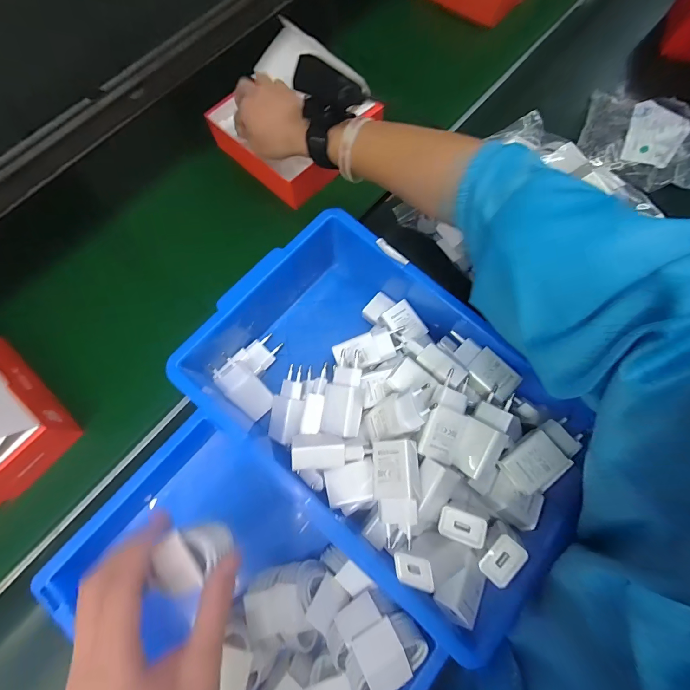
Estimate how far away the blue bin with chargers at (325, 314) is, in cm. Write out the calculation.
Opposite edges: (250, 270), (552, 561)
Physical size ~ 43.2 cm
Size in the image = sqrt((552 - 250)**2 + (561 - 270)**2) = 419 px
Focal length ~ 340 px
Distance from the camera = focal length * physical size / size in the image = 340 * 43.2 / 419 = 35.1 cm
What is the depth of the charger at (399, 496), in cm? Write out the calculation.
Opposite edges: (405, 438), (408, 540)
Physical size ~ 8.7 cm
Size in the image = sqrt((408 - 405)**2 + (540 - 438)**2) = 102 px
Distance from the camera = focal length * physical size / size in the image = 340 * 8.7 / 102 = 29.0 cm
